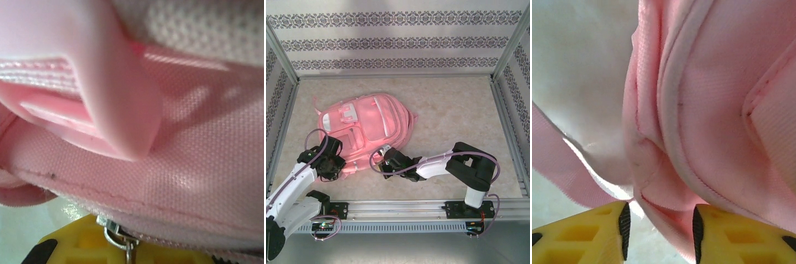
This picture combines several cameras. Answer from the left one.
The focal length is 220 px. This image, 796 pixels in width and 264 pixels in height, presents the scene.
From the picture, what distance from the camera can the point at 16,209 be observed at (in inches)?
4.53

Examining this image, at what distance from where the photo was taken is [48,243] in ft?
0.20

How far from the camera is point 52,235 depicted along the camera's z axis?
66 mm

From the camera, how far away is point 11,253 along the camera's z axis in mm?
109

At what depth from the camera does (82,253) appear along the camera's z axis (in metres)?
0.06

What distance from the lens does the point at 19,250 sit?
0.11 m

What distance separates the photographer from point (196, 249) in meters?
0.06

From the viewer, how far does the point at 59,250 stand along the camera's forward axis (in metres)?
0.06

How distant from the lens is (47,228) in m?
0.11

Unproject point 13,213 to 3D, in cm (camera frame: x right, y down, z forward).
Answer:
(-6.4, 4.4, 11.5)
